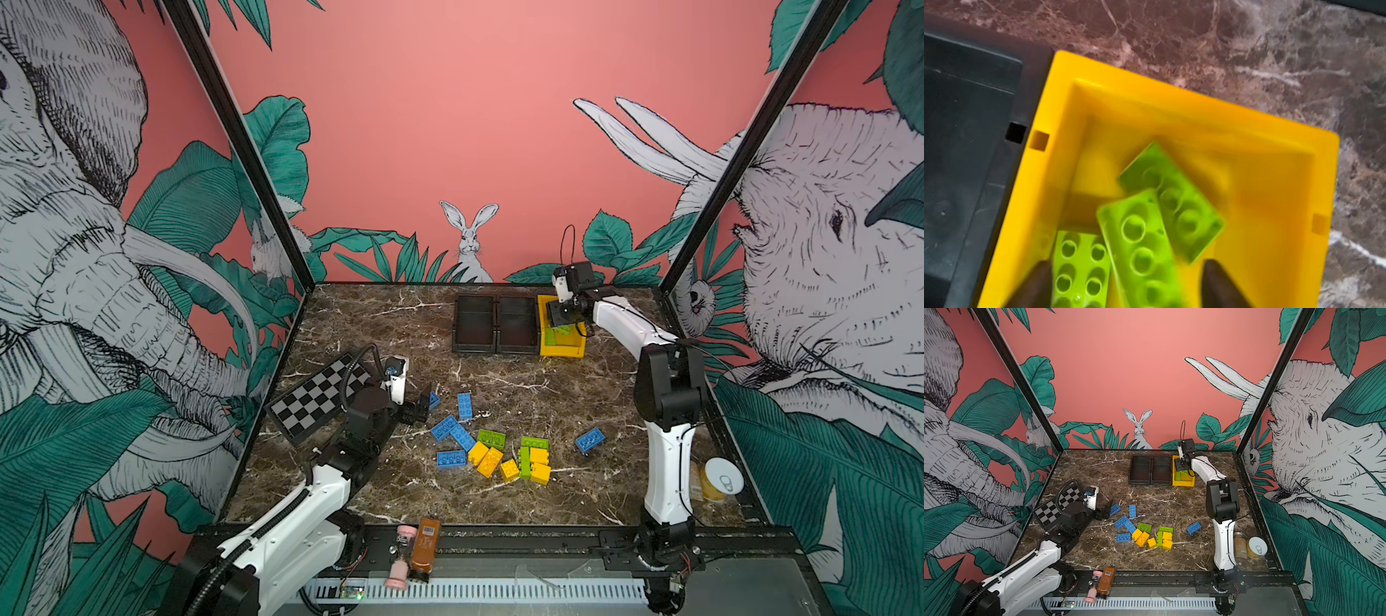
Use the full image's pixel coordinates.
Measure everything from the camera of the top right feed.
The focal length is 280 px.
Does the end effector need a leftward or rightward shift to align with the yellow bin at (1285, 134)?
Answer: right
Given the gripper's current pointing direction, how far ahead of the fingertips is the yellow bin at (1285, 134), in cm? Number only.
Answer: 3
